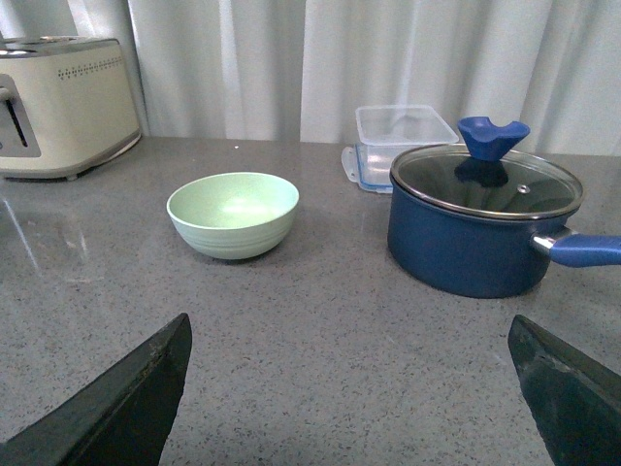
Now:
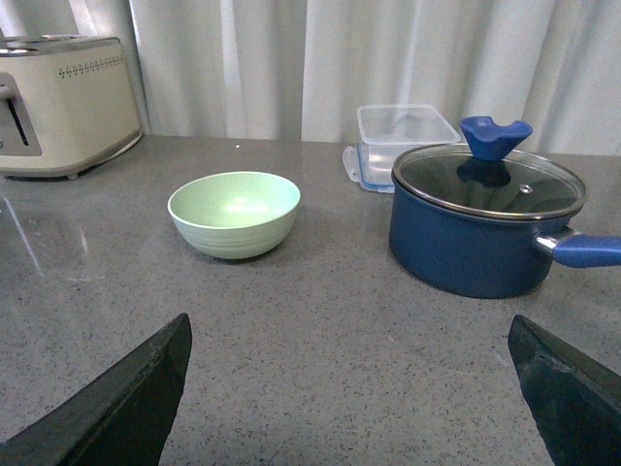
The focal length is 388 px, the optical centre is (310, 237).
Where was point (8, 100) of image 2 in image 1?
[7, 101]
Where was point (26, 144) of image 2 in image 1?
[25, 145]
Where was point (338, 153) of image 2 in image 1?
[336, 154]
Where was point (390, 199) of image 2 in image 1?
[388, 199]
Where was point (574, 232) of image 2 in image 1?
[572, 232]
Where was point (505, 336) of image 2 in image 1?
[503, 335]
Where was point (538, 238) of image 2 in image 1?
[535, 238]
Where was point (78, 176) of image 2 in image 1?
[77, 177]
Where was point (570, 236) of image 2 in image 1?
[567, 236]
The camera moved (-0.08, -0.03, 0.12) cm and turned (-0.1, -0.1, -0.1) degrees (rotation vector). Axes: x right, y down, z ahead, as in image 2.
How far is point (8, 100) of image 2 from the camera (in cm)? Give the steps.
Match in image 1: (7, 101)
Lens distortion: small
With the camera's turn undone = (7, 101) rotated by (0.1, 0.1, 0.1) degrees = (8, 100)
Shift in x = 8 - 8 = 0 px, too small to triangulate
Estimated depth ≈ 49.5 cm
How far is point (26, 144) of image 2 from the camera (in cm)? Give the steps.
Match in image 1: (25, 145)
Lens distortion: small
With the camera's turn undone = (25, 145) rotated by (0.1, 0.1, 0.1) degrees = (26, 144)
Shift in x = 26 - 26 = 0 px, too small to triangulate
Estimated depth ≈ 52.8 cm
